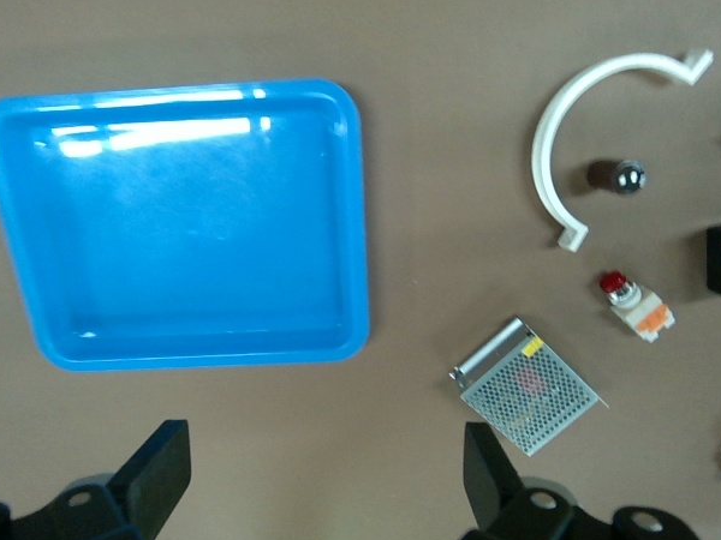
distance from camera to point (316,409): 52.2 cm
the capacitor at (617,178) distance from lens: 40.4 cm
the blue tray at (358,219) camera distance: 42.7 cm
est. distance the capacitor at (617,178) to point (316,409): 37.9 cm
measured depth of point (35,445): 52.9 cm
